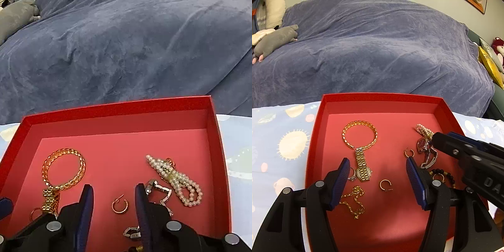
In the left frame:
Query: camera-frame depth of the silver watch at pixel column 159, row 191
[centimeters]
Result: 17.5 centimeters
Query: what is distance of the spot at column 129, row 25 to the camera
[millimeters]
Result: 563 millimeters
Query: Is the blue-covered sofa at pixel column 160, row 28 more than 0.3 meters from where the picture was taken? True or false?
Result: true
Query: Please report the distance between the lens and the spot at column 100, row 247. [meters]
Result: 0.156 meters
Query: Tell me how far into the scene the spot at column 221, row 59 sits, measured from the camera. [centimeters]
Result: 52.5 centimeters
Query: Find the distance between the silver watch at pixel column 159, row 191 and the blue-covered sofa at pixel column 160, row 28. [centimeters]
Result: 51.7 centimeters
